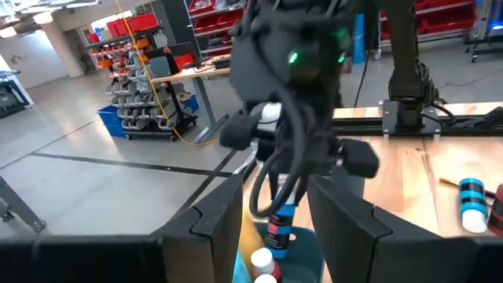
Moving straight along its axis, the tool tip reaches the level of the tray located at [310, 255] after twenty centimetres.
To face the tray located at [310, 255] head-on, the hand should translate seven centimetres right and twenty-two centimetres down.
